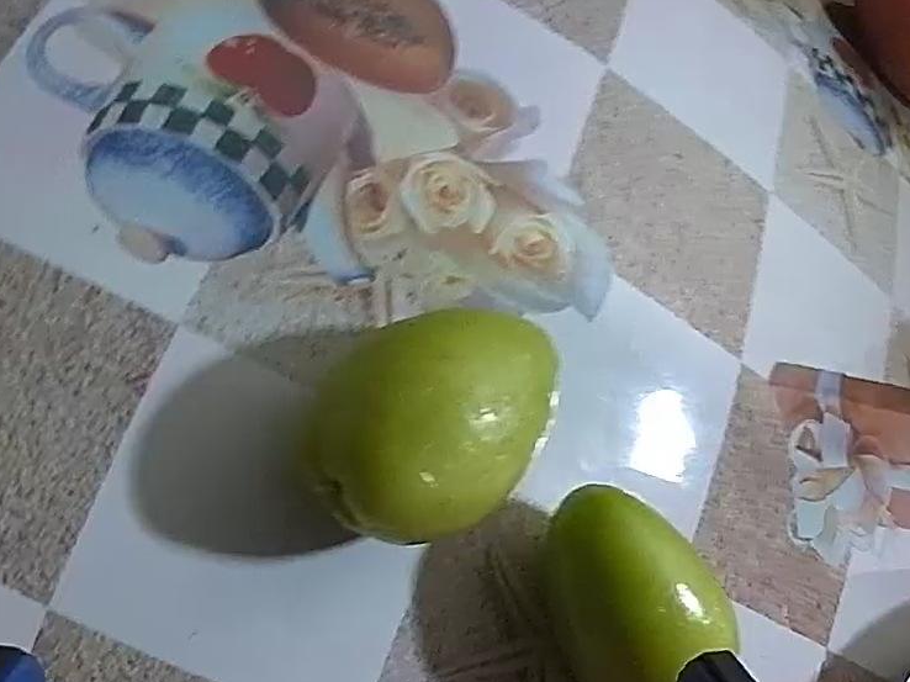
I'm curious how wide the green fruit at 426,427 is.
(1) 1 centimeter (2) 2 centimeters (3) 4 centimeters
(3) 4 centimeters
